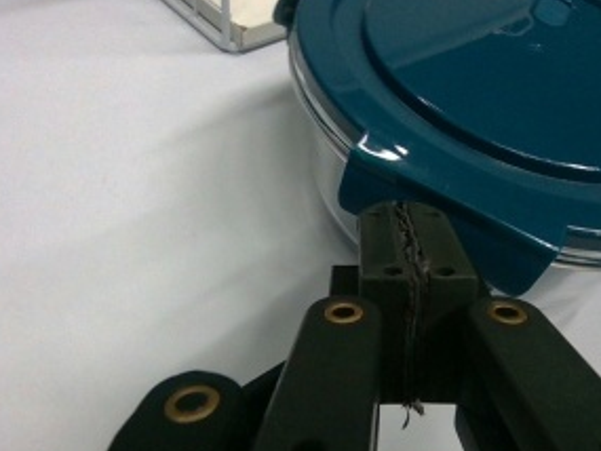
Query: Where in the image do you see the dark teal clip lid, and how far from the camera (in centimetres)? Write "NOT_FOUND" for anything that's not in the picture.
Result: <543, 89>, 12.4 cm
